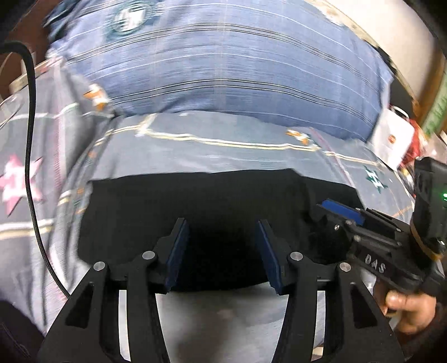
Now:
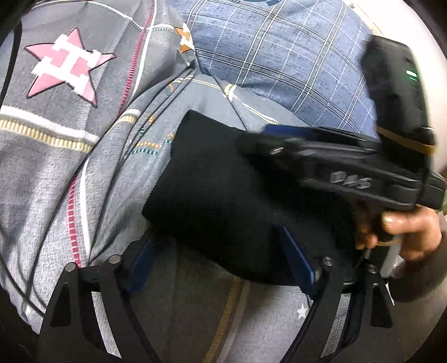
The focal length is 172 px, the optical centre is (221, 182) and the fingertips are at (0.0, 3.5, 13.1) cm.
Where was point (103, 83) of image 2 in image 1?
[44, 183]
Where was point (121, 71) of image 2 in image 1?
[50, 168]
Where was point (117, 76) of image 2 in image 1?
[49, 172]
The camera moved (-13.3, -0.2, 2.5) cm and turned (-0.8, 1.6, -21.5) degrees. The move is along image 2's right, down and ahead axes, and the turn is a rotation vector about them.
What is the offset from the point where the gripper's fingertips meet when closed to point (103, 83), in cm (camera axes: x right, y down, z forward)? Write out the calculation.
Match in image 1: (44, 183)
Lens distortion: too large to triangulate
Depth by eye ≈ 11.2 cm
Right of the camera ≈ -11.0 cm
Down from the camera ≈ -9.2 cm
From the fingertips = (right, down, depth) − fingertips = (-11.0, -9.2, 11.2) − (0.0, 3.5, 13.1) = (-11.0, -12.7, -1.9) cm
Is that point where the fingertips would close? no
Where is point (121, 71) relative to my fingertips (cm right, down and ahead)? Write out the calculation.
Match in image 1: (50, 168)
Lens distortion: too large to triangulate
Depth by eye ≈ 13.0 cm
Right of the camera ≈ -10.6 cm
Down from the camera ≈ -11.7 cm
From the fingertips = (right, down, depth) − fingertips = (-10.6, -11.7, 13.0) − (0.0, 3.5, 13.1) = (-10.6, -15.2, -0.1) cm
Is that point where the fingertips would close? no
